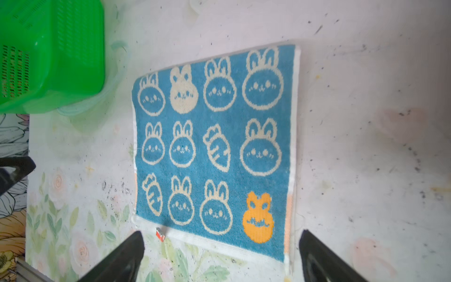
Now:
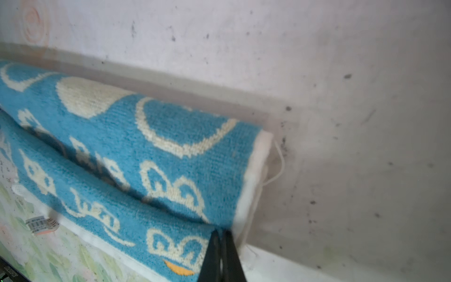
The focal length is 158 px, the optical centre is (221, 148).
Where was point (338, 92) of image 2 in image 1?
[309, 115]
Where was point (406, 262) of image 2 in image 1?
[355, 177]
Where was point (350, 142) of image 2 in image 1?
[318, 131]
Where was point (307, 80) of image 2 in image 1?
[297, 113]
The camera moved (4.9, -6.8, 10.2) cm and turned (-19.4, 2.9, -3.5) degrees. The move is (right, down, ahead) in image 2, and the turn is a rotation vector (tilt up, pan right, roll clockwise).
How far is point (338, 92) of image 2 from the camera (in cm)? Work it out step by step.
Same point in image 1: (309, 115)
Lens distortion: small
Corrected for the turn = (309, 115) rotated by (19.4, -2.9, 3.5) degrees = (313, 61)
Parallax in y = 61 - 92 = -31 px
Pixels from centre = 61 - 148 = -87 px
Depth = (focal length * move down - pixels from centre * move ahead) / parallax = (158 * (-6.8) - (-87) * 10.2) / (-31) = (-1074.4 - (-887.4)) / (-31) = -187 / (-31) = 6.0 cm
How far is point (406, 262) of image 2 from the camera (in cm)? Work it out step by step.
Same point in image 1: (355, 177)
Lens distortion: small, but non-square pixels can throw off triangulation
Depth: about 6.9 cm
